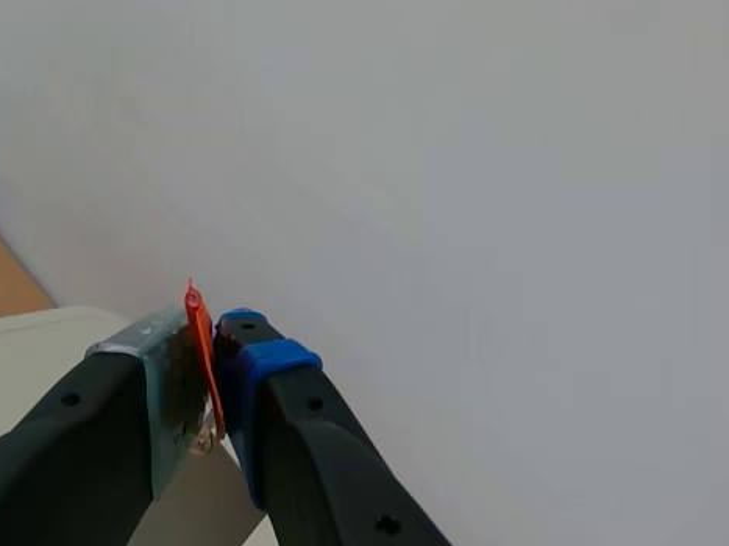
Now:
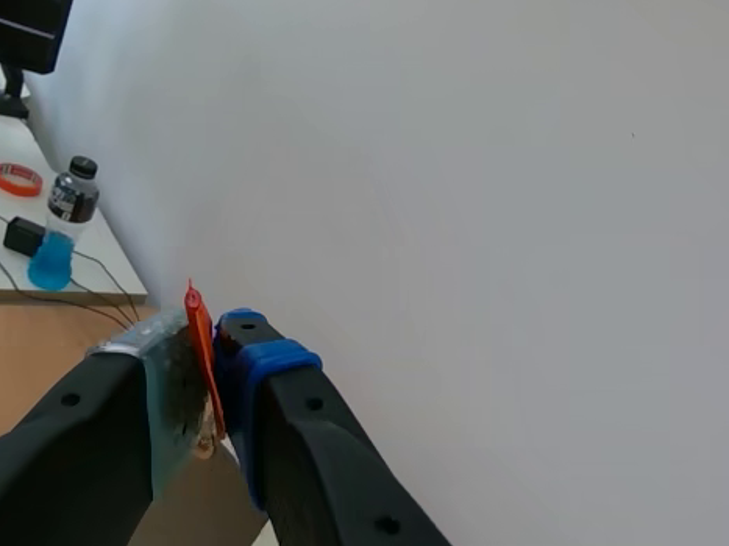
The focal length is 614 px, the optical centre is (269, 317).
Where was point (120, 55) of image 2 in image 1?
out of view
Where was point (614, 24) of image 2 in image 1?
out of view
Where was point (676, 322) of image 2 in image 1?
[431, 147]
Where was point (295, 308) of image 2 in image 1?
[108, 189]
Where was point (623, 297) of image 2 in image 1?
[389, 131]
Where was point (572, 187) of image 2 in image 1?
[339, 31]
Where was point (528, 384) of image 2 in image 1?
[319, 226]
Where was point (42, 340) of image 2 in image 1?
out of view
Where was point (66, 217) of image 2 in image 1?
out of view
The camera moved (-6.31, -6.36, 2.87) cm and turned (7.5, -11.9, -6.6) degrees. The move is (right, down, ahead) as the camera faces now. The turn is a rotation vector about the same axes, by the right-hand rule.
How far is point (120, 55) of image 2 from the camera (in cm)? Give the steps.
In image 1: out of view, so can't triangulate
Depth ≈ 121.4 cm
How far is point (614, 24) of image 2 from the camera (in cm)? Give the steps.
In image 1: out of view, so can't triangulate
Depth ≈ 53.3 cm
